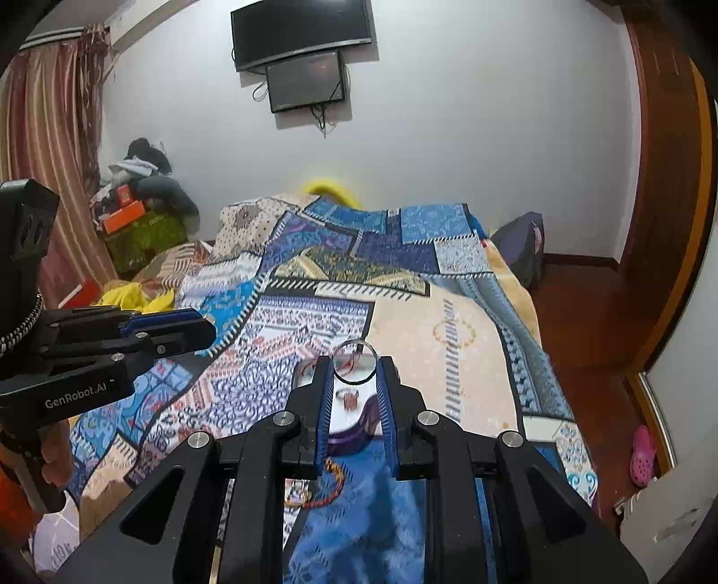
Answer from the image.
1. Give me the depth of the purple heart-shaped tin near (355, 438). Use a full sentence.
The range from the camera to the purple heart-shaped tin near (355, 438) is 19.3 centimetres.
2. How far do you reckon the spot at (561, 253) is from the purple heart-shaped tin near (355, 438)? Use a full sentence.
A straight line from the spot at (561, 253) to the purple heart-shaped tin near (355, 438) would be 187.7 centimetres long.
3. Tell me the distance between the camera and the spot at (301, 363). Tell me briefly.
The spot at (301, 363) sits 26.3 centimetres from the camera.
4. Checking: how far is the spot at (336, 226) from my camera right now? Use a full sentence.
In this image, the depth of the spot at (336, 226) is roughly 78.0 centimetres.
5. What's the z-distance of the spot at (276, 112) from the camera? Use a full sentence.
From the viewpoint of this photo, the spot at (276, 112) is 116.9 centimetres away.
6. Estimate the camera's range to the spot at (333, 525). Use a full sentence.
The picture puts the spot at (333, 525) at a depth of 14.8 centimetres.
